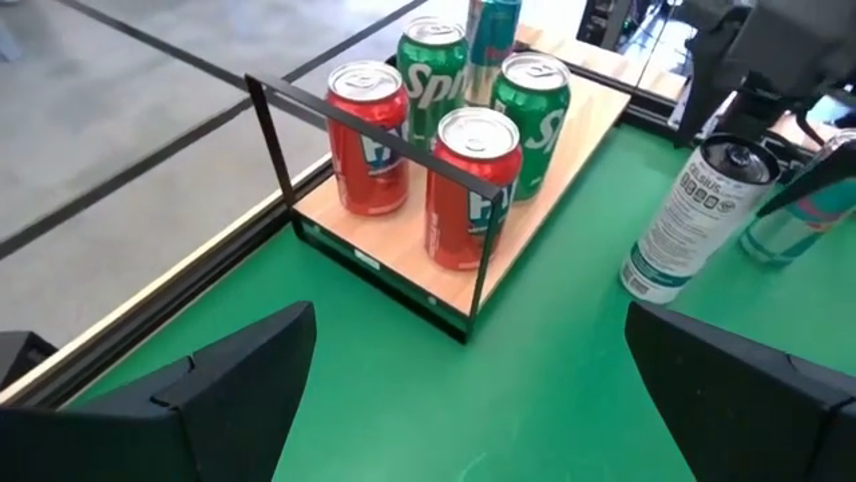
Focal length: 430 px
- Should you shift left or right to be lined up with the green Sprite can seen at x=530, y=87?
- right
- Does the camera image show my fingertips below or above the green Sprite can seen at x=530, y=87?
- below
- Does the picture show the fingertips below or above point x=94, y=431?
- above
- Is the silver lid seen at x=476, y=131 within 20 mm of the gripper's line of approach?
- no
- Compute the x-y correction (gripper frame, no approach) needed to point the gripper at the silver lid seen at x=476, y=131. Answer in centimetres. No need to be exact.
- right: 2 cm; up: 3 cm
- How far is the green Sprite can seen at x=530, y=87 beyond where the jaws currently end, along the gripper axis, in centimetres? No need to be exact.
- around 26 cm
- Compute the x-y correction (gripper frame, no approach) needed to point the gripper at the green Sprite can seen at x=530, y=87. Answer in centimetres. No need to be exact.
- right: 7 cm; up: 6 cm
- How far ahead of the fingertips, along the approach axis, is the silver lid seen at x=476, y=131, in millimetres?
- around 208 mm
